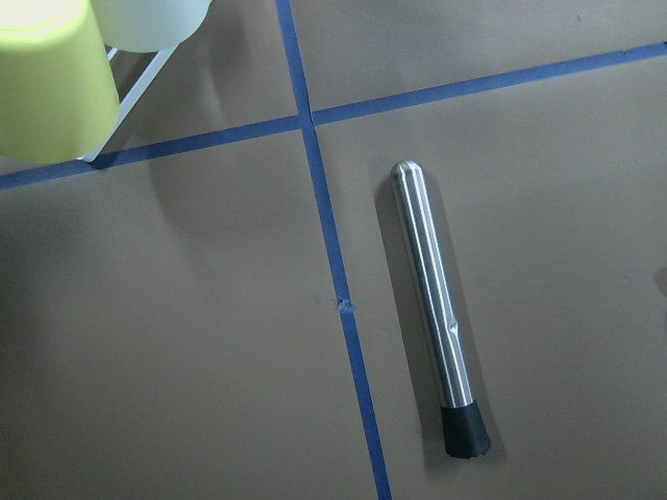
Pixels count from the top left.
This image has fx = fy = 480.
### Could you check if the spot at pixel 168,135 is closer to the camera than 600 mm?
Yes.

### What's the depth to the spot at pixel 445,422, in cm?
Depth: 33.8 cm.

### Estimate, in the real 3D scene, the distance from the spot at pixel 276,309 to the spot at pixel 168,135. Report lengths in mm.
Just about 144 mm.

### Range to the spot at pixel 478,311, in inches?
Close to 13.8 in.

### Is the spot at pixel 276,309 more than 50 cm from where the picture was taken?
No.

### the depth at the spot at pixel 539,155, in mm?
About 347 mm from the camera.

